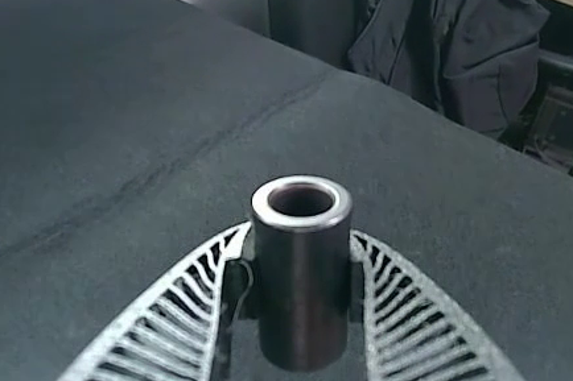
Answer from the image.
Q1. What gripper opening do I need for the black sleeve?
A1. My estimate is 0.020 metres.

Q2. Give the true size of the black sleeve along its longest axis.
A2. I'd put the black sleeve at 0.041 metres.

